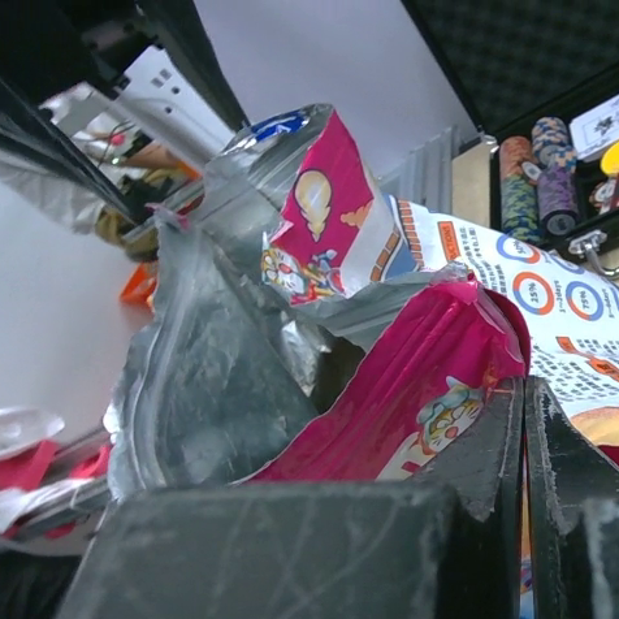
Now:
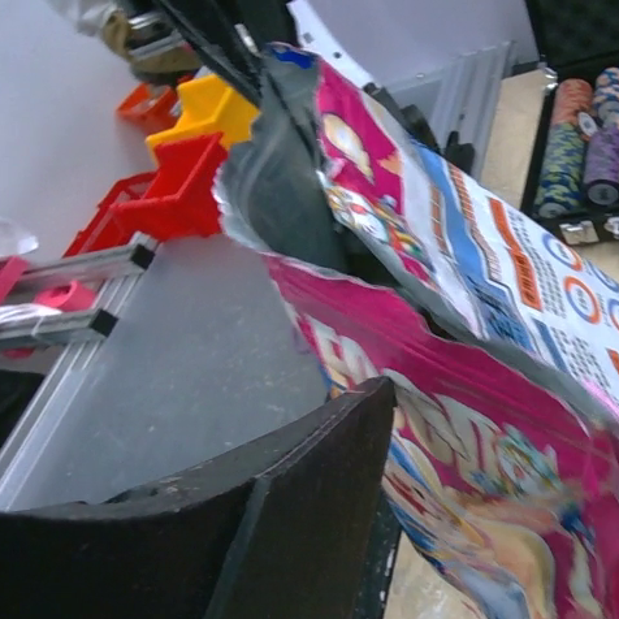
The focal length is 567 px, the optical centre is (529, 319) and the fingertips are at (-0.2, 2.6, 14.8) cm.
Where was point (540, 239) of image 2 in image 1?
[493, 245]
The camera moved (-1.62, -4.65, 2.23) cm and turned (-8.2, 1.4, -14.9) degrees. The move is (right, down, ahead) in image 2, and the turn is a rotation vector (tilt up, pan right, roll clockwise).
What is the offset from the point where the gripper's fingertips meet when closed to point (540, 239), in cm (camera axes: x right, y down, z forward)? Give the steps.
Match in image 1: (493, 245)
Lens distortion: small
Without the rotation = (493, 245) rotated by (8.2, -1.4, 14.9) degrees = (510, 152)
Shift in y = 152 − 239 = -87 px
Pixels from centre = 152 − 319 = -167 px
Depth = (focal length × move down − pixels from centre × move ahead) ÷ shift = (567 × (-4.65) − (-167) × 2.23) ÷ (-87) = (-2636.55 − (-372.41)) ÷ (-87) = -2264.14 ÷ (-87) = 26.0 cm
Right of the camera = (x − centre x) × depth ÷ focal length = (540 − 529) × 26.0 ÷ 567 = 0.5 cm
Down from the camera = (y − centre y) × depth ÷ focal length = (239 − 319) × 26.0 ÷ 567 = -3.7 cm
From the fingertips = (right, down, depth) − fingertips = (0.5, -3.7, 26.0) − (-0.2, 2.6, 14.8) = (0.7, -6.3, 11.2) cm
If I closed now, would that point be between the fingertips? no
